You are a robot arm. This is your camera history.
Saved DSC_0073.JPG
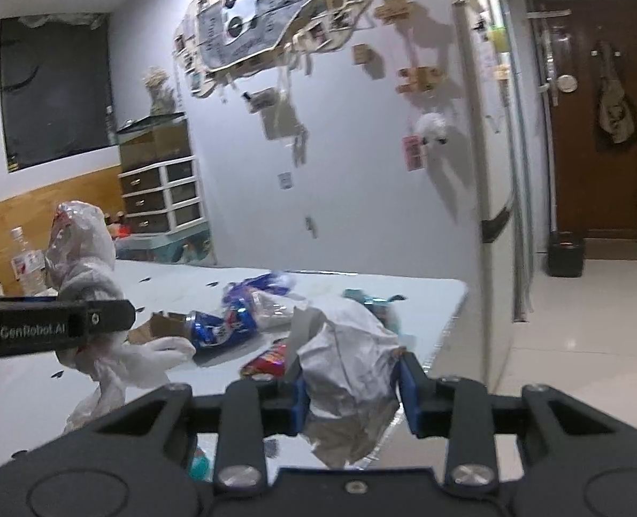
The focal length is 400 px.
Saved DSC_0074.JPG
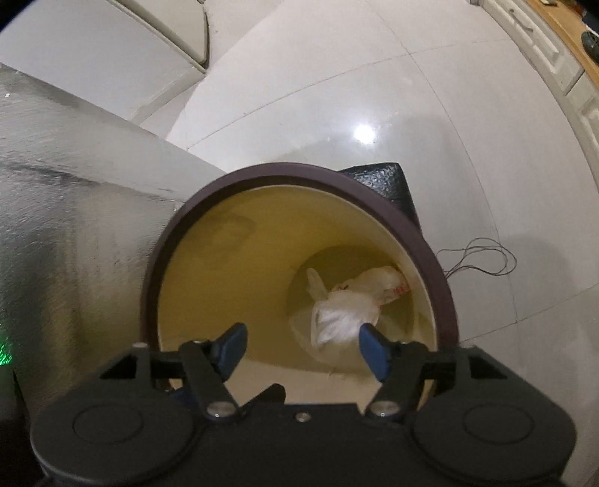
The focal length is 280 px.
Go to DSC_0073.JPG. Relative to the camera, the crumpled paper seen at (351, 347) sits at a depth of 12.3 cm.
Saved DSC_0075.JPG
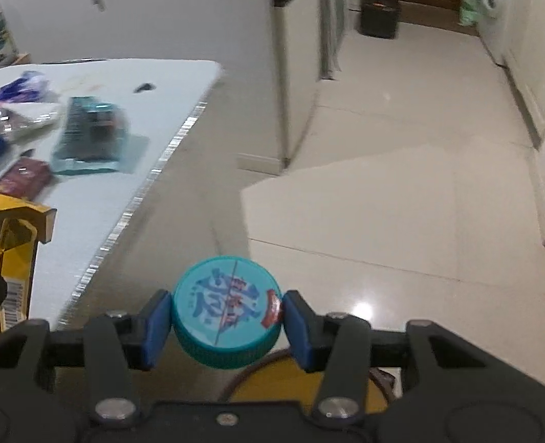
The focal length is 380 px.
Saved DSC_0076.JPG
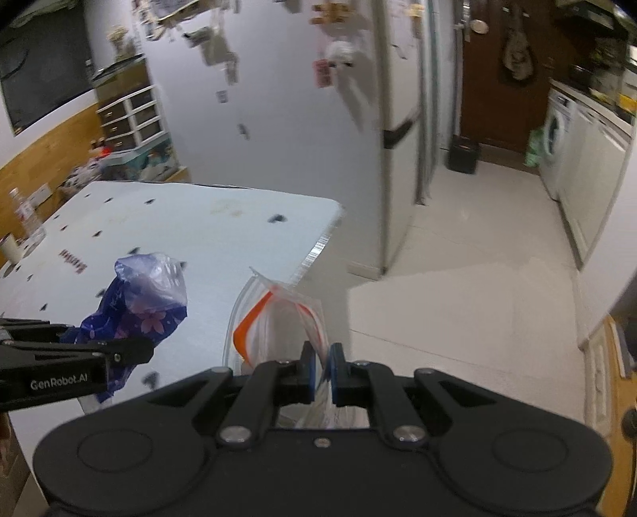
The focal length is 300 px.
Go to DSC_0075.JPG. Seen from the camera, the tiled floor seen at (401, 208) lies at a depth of 127.1 cm.
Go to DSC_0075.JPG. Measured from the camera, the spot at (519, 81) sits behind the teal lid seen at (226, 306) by 142.7 cm.
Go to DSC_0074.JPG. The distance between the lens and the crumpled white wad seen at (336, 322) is 36.9 cm.
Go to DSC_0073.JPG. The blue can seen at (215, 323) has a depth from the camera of 53.3 cm.
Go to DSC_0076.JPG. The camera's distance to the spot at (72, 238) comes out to 61.4 cm.
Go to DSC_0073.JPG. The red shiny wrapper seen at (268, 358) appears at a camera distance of 43.2 cm.
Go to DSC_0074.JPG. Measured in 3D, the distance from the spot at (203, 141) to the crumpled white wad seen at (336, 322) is 76.2 cm.
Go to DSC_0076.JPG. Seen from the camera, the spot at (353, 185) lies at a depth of 109.0 cm.
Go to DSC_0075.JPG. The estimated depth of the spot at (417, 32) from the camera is 218.6 cm.
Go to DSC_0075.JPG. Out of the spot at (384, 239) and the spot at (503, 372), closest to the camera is the spot at (503, 372).
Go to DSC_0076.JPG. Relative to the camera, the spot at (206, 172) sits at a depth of 137.8 cm.
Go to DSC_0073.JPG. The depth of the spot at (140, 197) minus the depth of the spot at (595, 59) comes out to -48.5 cm.
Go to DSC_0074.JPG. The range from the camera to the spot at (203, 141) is 82.1 cm.
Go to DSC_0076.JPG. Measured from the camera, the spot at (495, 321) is 112.3 cm away.
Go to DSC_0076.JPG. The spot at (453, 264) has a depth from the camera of 138.9 cm.
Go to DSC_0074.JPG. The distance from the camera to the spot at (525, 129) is 50.4 cm.
